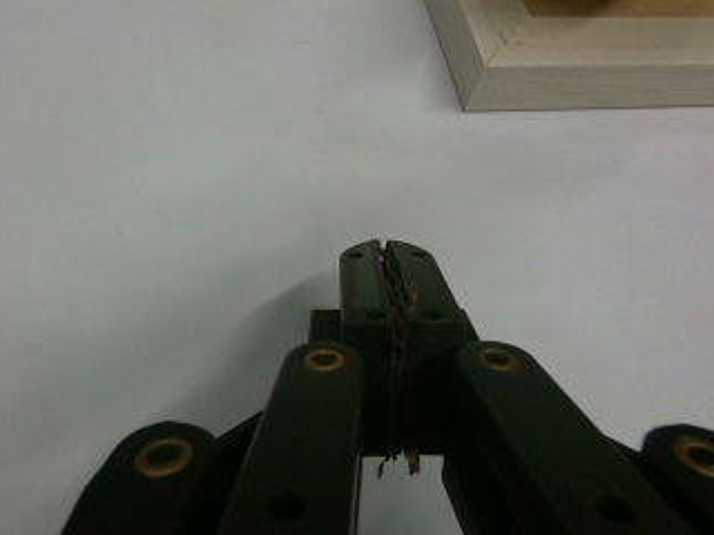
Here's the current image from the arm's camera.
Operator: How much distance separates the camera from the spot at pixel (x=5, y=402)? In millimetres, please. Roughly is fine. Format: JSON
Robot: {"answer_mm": 102}
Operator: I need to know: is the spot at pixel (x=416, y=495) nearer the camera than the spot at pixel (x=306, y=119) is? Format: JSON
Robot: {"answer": true}
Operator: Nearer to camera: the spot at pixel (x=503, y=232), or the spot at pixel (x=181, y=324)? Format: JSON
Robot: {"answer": "spot at pixel (x=181, y=324)"}
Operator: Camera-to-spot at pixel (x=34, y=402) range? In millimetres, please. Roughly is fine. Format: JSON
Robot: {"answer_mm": 103}
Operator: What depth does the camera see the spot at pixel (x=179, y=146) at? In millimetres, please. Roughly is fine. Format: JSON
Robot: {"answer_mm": 140}
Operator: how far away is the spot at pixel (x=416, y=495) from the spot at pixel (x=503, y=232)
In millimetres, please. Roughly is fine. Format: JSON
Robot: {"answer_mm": 76}
